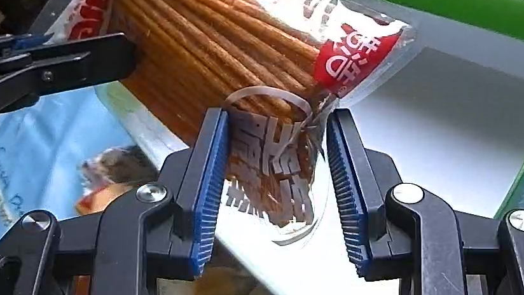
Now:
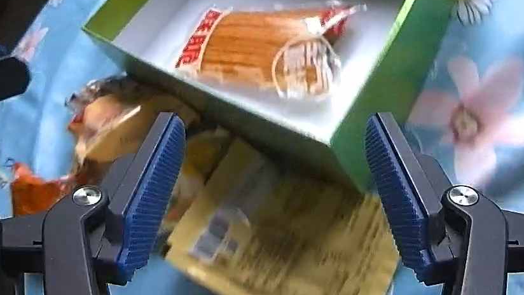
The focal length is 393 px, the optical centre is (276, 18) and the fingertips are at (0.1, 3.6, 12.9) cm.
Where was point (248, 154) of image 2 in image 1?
out of view
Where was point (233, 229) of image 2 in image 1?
out of view
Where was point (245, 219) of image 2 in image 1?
out of view
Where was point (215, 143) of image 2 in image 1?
[237, 280]
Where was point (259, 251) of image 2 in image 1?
out of view
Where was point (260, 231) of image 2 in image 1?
out of view
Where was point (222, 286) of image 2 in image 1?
out of view
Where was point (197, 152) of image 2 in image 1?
[216, 285]
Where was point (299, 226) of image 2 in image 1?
out of view
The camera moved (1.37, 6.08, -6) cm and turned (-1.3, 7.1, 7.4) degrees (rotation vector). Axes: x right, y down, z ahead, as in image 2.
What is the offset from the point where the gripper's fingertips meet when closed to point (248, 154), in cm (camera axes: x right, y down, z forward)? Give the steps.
In image 1: out of view, so can't triangulate
Depth by eye ≈ 23.1 cm
Right of the camera ≈ -1.7 cm
Down from the camera ≈ 8.3 cm
Offset = (right, down, depth) - fingertips = (-1.7, 8.3, 23.1) - (0.1, 3.6, 12.9) = (-1.8, 4.7, 10.2) cm
Is that point where the fingertips would close? no
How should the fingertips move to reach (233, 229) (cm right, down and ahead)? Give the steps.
In image 1: out of view, so can't triangulate
Depth by eye ≈ 19.3 cm
Right of the camera ≈ -2.4 cm
Down from the camera ≈ 11.5 cm
Offset = (right, down, depth) - fingertips = (-2.4, 11.5, 19.3) - (0.1, 3.6, 12.9) = (-2.5, 7.9, 6.4) cm
Is that point where the fingertips would close? no
